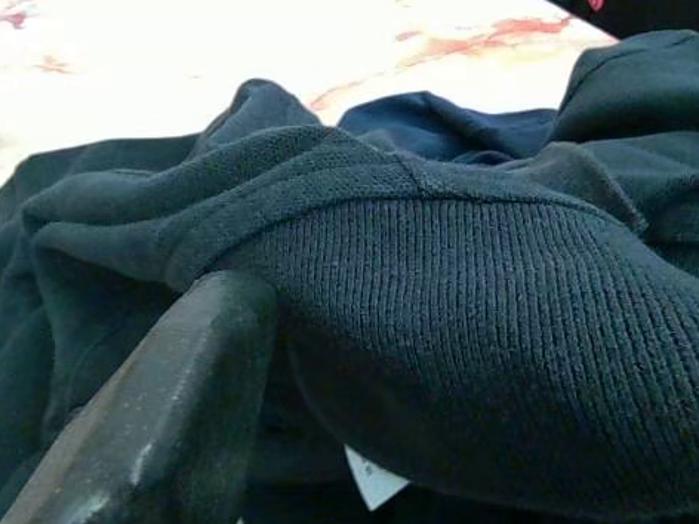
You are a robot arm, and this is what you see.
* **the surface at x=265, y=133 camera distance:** 4.8 inches
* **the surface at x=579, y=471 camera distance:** 2.6 inches
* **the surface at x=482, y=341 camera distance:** 3.0 inches
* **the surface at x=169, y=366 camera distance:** 2.7 inches
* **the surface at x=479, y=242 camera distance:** 3.6 inches
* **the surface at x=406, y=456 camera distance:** 3.6 inches
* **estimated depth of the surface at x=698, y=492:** 2.3 inches
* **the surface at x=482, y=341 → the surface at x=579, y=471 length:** 0.8 inches
